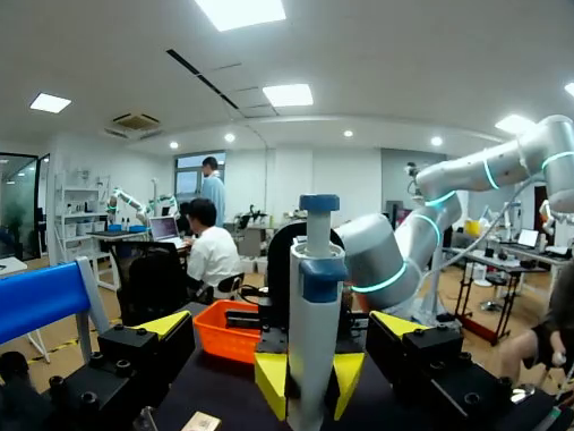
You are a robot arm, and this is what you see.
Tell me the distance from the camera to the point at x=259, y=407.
0.3 m
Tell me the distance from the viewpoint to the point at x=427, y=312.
2.0 m
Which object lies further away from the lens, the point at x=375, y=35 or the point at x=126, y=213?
The point at x=126, y=213
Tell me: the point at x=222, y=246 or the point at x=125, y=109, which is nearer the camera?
The point at x=222, y=246
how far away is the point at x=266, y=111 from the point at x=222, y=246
2.7 m
